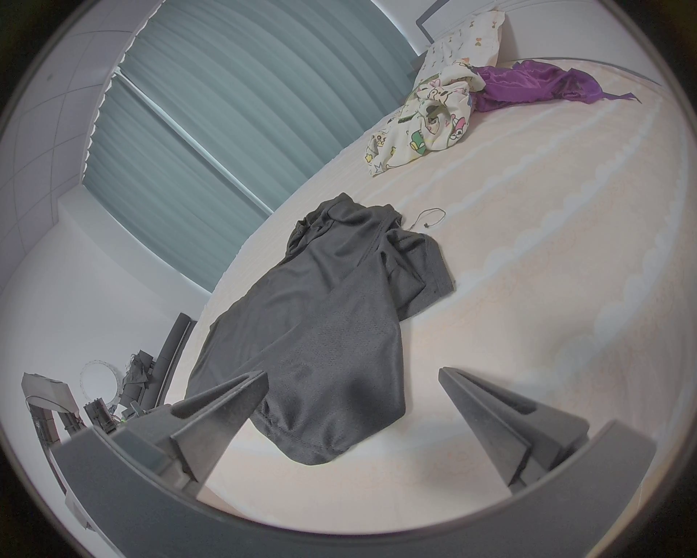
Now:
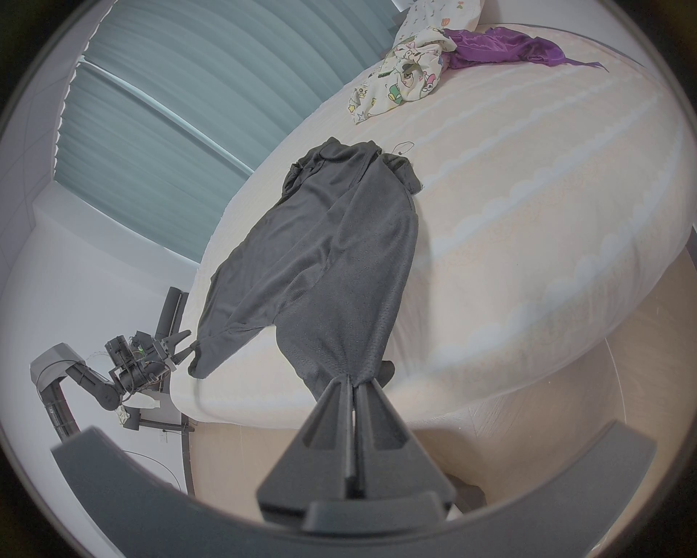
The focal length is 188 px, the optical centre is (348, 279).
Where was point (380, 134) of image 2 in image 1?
[400, 193]
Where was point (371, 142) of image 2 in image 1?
[389, 206]
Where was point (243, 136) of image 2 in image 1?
[265, 176]
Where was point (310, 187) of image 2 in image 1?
[314, 255]
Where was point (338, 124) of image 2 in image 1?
[354, 174]
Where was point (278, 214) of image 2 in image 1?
[280, 276]
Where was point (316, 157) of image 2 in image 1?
[325, 215]
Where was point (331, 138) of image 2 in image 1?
[342, 195]
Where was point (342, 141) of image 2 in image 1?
[355, 198]
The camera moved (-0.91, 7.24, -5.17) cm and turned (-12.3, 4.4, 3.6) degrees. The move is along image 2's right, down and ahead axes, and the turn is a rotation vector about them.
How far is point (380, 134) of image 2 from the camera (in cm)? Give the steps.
In image 1: (400, 193)
Lens distortion: too large to triangulate
Depth by eye ≈ 27.3 cm
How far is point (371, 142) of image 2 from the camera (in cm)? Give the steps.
In image 1: (389, 206)
Lens distortion: too large to triangulate
Depth by eye ≈ 23.8 cm
